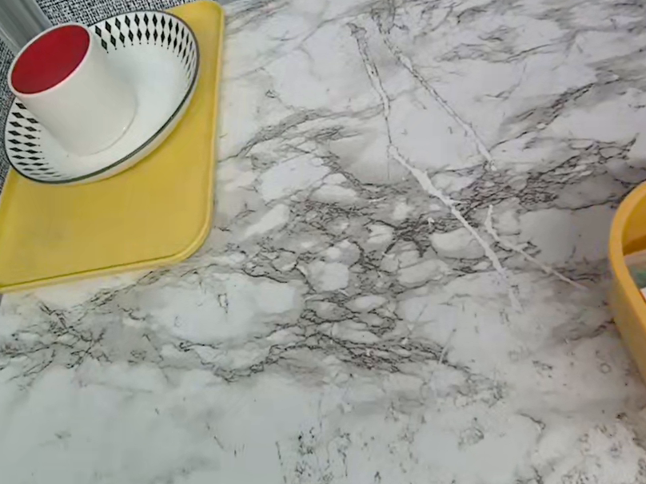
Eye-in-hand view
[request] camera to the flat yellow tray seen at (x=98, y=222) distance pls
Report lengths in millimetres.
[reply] 442 mm
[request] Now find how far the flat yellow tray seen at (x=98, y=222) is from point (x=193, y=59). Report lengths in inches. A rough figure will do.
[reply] 6 in
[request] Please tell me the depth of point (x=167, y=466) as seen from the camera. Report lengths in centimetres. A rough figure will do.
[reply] 34 cm
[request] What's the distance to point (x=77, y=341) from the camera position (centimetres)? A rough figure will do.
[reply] 39 cm
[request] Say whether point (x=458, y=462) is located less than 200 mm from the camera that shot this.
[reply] nope
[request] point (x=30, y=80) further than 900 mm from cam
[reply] nope
